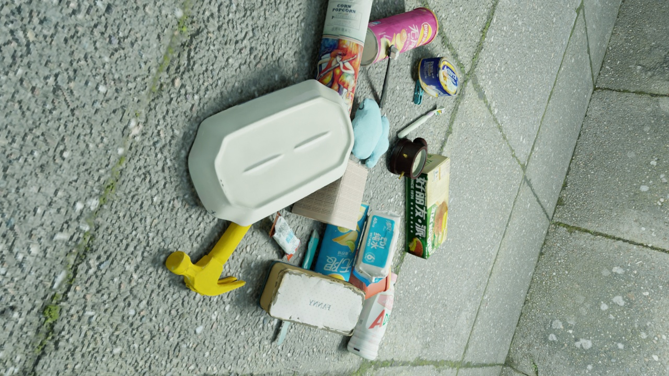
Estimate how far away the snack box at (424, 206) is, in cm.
117.6
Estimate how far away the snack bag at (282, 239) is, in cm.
78.6
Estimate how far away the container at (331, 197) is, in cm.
81.7
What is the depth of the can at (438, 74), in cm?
106.0
